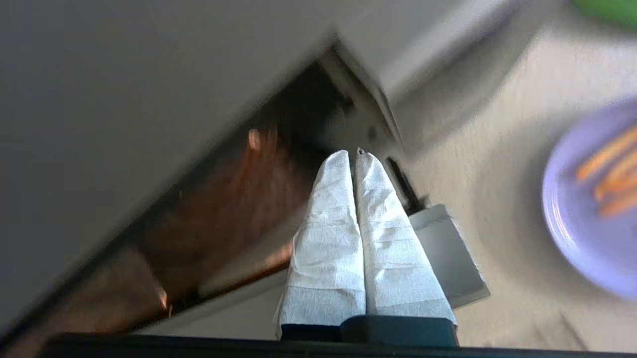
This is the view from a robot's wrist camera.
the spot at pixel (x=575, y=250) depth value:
310 mm
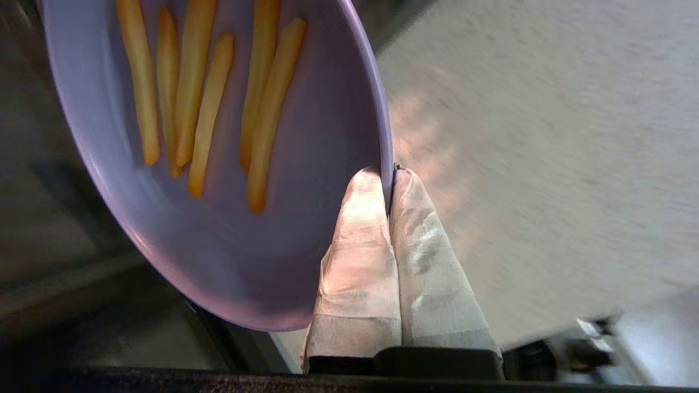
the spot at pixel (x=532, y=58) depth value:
220 mm
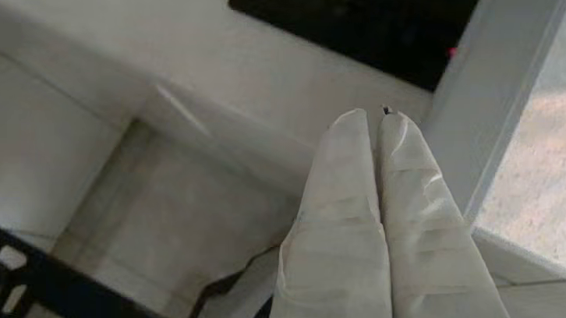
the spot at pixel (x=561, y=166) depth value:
428 mm
